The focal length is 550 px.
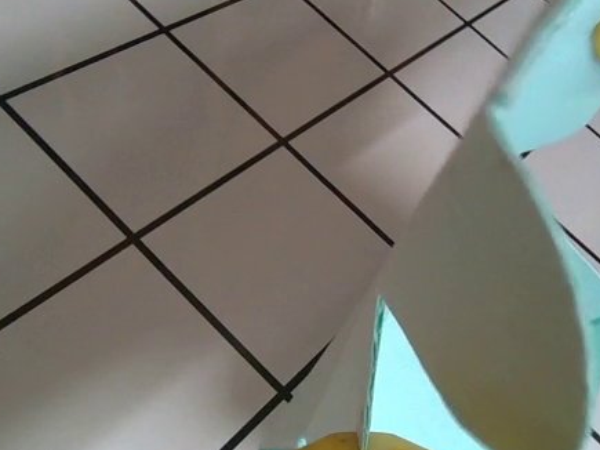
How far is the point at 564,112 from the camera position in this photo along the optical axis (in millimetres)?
226

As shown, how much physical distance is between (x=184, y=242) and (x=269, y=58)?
0.458ft

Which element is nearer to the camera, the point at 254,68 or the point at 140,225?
the point at 140,225

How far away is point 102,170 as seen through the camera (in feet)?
0.910

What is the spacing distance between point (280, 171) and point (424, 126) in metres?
0.105

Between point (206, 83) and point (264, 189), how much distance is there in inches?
3.01

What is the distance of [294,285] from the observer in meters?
0.267

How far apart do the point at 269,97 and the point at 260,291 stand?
0.411ft

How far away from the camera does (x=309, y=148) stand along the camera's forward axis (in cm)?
31.5

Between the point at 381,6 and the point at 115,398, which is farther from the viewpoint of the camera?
the point at 381,6

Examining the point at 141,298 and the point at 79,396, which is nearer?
the point at 79,396

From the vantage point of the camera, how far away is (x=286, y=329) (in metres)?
0.254

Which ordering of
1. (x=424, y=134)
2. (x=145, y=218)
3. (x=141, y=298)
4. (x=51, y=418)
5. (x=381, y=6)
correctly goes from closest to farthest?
(x=51, y=418), (x=141, y=298), (x=145, y=218), (x=424, y=134), (x=381, y=6)

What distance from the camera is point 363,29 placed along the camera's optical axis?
0.380m

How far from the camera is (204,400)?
230 millimetres

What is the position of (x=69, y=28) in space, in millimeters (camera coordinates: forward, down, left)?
(320, -108, 126)

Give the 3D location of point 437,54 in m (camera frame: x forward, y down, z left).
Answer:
(0.386, -0.120, -0.098)

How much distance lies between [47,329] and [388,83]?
24.5 centimetres

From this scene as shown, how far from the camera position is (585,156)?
1.204 ft

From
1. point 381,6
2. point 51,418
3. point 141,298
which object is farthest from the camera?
point 381,6

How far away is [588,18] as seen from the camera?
180 mm

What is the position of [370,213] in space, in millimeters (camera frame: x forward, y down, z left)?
(300, -6, -39)

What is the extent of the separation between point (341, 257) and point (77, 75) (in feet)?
0.555
